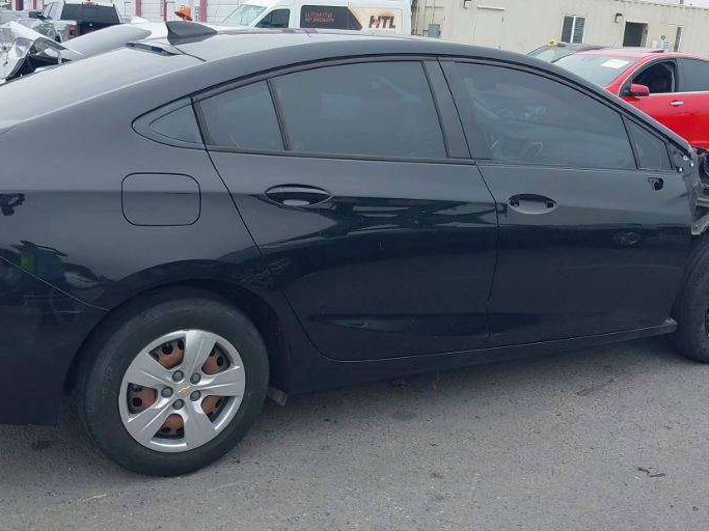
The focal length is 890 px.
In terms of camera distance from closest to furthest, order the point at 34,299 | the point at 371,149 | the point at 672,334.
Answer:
the point at 34,299 → the point at 371,149 → the point at 672,334

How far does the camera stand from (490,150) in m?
3.74

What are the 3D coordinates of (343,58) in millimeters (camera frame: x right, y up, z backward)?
(-45, 826, -3516)

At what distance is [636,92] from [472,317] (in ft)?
23.7

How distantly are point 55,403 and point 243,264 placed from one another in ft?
2.61

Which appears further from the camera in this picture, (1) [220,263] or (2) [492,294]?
(2) [492,294]

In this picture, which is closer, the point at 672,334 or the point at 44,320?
the point at 44,320

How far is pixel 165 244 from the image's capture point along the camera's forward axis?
3012mm

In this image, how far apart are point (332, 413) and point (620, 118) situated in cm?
192

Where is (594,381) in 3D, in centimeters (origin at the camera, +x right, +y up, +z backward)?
(120, -58, -450)

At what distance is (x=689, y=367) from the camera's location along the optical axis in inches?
186

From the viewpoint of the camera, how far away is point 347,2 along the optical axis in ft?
50.2

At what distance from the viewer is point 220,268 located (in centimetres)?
312

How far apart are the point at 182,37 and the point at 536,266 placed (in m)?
1.83

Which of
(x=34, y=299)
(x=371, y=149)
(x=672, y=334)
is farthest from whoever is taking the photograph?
(x=672, y=334)

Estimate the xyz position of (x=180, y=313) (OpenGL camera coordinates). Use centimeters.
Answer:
(-61, -17, -309)

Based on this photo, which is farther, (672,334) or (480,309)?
(672,334)

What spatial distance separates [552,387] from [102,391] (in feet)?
7.47

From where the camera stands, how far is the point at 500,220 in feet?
12.1

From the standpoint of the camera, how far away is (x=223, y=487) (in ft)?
10.8

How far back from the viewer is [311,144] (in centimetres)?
336

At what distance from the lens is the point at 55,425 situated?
3.40 metres

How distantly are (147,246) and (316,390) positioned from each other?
100cm
